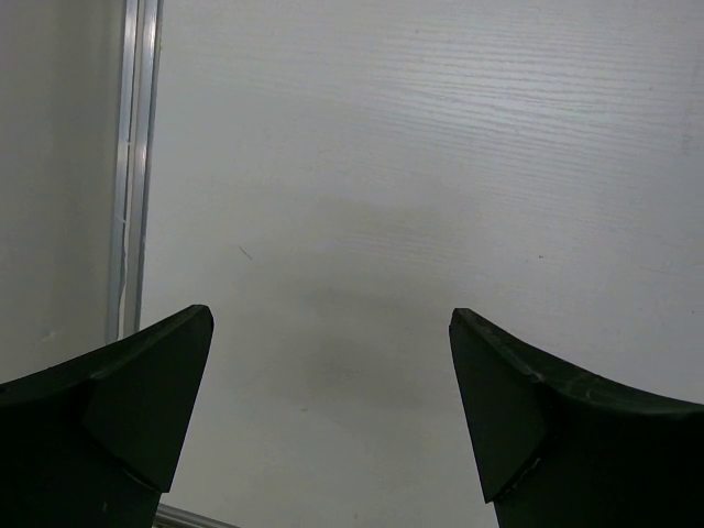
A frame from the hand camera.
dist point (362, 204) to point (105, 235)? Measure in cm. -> It comes to 22.4 cm.
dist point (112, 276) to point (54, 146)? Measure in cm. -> It comes to 11.2 cm.
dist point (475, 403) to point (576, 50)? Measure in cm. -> It comes to 25.9 cm.
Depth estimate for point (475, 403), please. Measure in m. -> It's 0.120 m away.
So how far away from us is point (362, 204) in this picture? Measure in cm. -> About 31.7 cm.
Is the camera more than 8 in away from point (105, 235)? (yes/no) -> yes
